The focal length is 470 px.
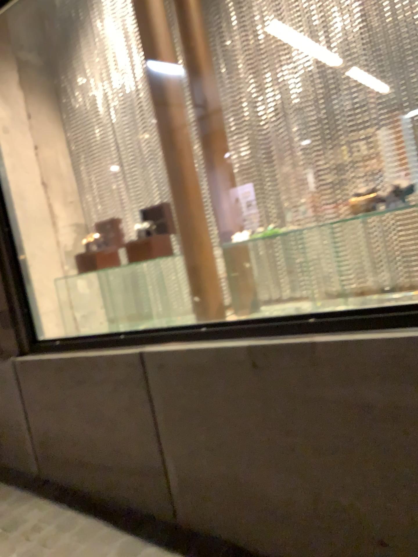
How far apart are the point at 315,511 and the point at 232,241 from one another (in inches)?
39.4

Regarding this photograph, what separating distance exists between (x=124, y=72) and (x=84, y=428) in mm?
1710

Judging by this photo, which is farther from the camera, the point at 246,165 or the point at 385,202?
the point at 246,165

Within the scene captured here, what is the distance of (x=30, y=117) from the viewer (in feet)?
7.97

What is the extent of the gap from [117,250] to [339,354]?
1.33 m

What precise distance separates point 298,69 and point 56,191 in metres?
1.38

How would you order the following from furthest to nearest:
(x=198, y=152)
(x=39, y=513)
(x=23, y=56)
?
(x=23, y=56), (x=39, y=513), (x=198, y=152)

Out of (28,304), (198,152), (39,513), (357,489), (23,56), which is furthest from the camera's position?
(23,56)

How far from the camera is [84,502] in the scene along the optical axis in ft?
6.38

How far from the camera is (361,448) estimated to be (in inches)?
52.4

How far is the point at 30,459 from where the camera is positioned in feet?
7.40

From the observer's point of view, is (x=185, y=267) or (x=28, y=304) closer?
(x=185, y=267)

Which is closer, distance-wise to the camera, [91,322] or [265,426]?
[265,426]

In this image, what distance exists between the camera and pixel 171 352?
1.66m

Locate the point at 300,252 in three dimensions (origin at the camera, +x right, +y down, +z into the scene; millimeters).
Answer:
(393, -85, 1997)

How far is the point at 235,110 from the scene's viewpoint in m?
2.05

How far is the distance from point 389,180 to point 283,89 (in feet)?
1.92

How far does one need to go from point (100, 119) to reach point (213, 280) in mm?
1279

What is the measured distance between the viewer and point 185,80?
1739 mm

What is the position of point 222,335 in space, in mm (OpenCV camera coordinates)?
(47, 210, 1572)

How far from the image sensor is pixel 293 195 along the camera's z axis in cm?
200

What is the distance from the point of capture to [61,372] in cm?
202

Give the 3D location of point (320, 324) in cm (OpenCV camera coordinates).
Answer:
(34, 16, 141)
